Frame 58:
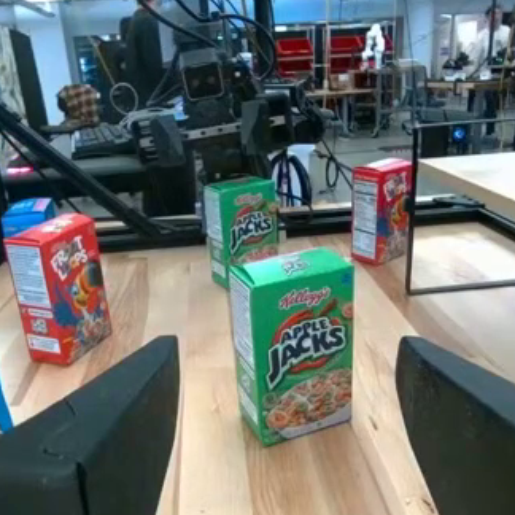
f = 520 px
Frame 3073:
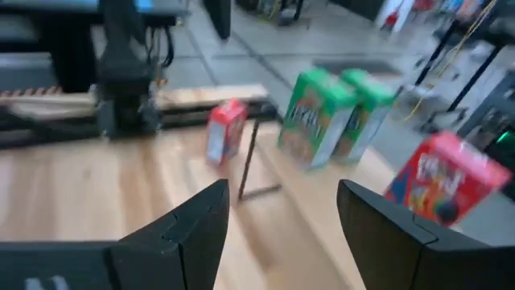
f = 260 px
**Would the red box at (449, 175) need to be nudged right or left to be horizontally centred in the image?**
Left.

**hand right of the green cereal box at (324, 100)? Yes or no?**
No.

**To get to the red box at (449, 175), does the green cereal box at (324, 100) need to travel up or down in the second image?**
Down.

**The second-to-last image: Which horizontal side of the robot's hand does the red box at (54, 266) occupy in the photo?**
Left.

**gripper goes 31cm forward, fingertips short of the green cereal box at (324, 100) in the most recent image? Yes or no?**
No.

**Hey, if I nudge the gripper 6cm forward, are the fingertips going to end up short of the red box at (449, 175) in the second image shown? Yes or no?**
Yes.

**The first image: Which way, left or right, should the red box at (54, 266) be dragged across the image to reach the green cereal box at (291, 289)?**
Right.

